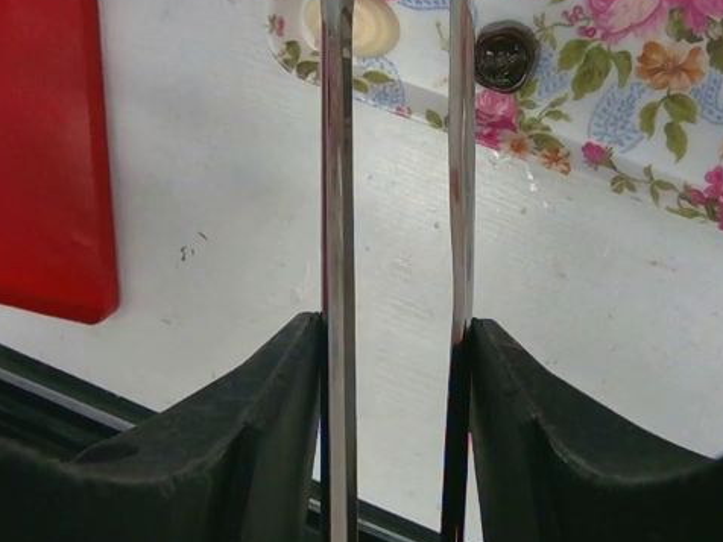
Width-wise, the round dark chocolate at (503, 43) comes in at 0.024 meters.
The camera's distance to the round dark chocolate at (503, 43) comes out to 0.249 meters.
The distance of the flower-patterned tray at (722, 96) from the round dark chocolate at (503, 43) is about 0.087 meters.
